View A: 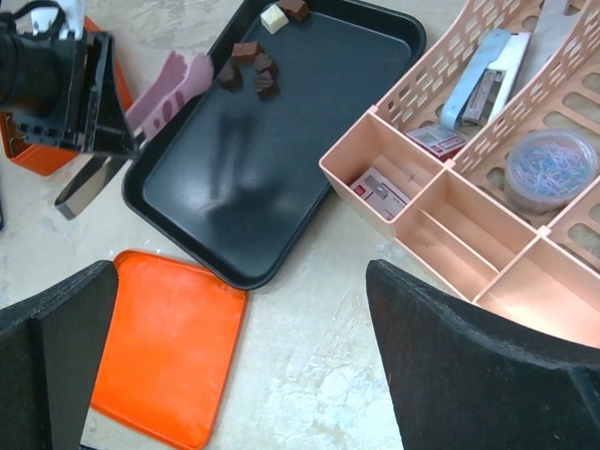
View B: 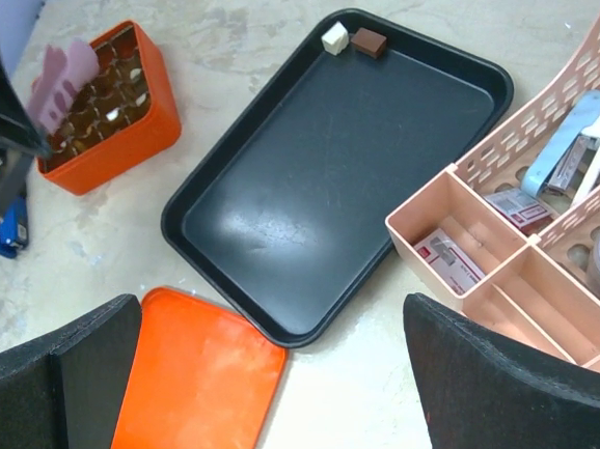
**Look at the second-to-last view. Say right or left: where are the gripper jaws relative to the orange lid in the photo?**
right

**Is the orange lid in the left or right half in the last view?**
left

